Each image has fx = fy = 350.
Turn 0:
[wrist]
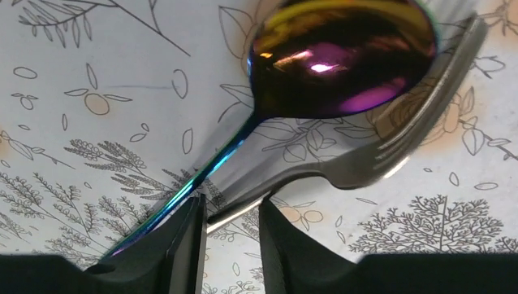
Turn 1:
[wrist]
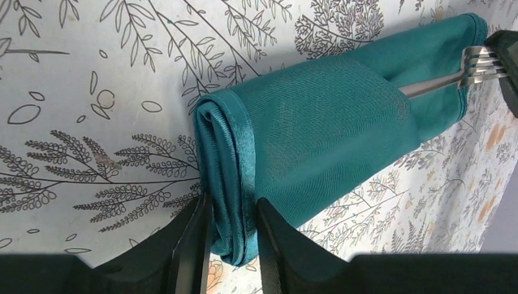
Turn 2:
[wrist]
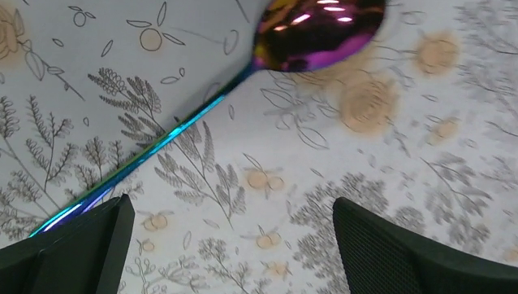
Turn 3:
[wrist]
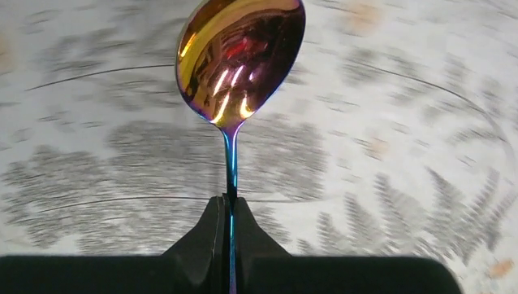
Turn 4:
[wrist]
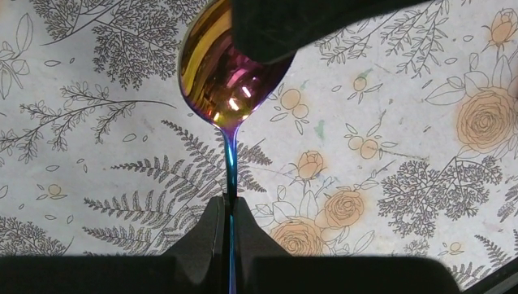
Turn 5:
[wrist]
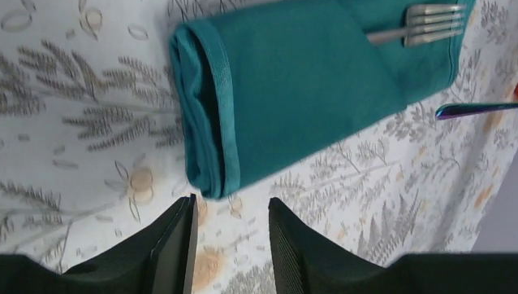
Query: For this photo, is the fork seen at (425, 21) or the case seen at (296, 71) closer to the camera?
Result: The case, it seems.
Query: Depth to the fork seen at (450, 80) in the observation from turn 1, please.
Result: Estimated at 0.257 metres.
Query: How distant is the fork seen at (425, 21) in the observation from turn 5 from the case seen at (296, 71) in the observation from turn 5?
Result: 0.135 metres or so.
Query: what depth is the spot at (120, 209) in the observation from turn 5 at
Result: Roughly 0.147 metres.
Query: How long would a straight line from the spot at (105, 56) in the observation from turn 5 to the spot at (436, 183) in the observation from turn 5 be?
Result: Roughly 0.408 metres.
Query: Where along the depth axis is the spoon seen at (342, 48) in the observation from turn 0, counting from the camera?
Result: The depth is 0.092 metres.
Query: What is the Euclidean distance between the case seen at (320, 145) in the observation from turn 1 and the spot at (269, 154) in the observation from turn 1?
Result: Roughly 0.031 metres.
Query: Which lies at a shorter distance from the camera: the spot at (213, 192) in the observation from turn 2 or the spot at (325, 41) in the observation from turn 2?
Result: Closer: the spot at (325, 41) in the observation from turn 2
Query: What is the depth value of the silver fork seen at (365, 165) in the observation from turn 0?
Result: Roughly 0.124 metres.
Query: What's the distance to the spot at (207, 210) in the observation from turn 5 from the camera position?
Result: The spot at (207, 210) in the observation from turn 5 sits about 0.184 metres away.
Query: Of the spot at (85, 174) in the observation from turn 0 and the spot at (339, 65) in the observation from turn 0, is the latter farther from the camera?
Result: no
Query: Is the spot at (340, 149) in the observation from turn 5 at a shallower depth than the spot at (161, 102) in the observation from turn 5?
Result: no
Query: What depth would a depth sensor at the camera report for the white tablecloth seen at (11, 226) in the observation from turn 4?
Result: About 0.209 metres.
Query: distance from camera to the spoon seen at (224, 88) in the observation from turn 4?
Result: The camera is 0.109 metres from the spoon seen at (224, 88) in the observation from turn 4.
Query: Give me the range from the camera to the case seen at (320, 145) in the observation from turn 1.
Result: Maybe 0.164 metres.
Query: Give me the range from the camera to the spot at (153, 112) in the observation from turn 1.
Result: About 0.121 metres from the camera.
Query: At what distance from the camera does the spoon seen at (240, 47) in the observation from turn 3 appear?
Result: 0.105 metres.
